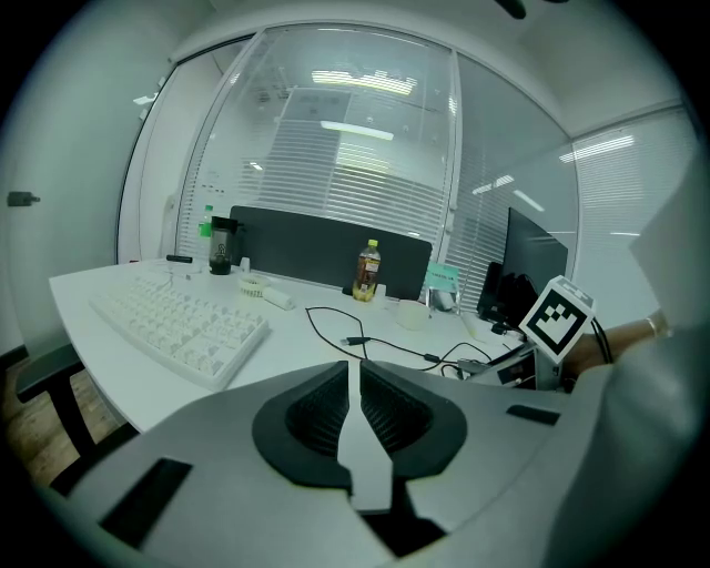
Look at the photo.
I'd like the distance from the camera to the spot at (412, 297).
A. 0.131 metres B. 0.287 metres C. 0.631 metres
C. 0.631 metres
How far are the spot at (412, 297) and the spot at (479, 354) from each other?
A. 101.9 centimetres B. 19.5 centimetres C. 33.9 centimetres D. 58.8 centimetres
C. 33.9 centimetres
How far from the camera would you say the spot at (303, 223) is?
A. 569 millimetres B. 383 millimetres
A. 569 millimetres
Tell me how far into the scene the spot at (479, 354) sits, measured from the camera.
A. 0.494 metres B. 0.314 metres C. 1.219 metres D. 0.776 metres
B. 0.314 metres
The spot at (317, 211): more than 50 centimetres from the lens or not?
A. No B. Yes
B. Yes
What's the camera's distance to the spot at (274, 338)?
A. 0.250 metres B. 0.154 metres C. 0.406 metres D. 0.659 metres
A. 0.250 metres
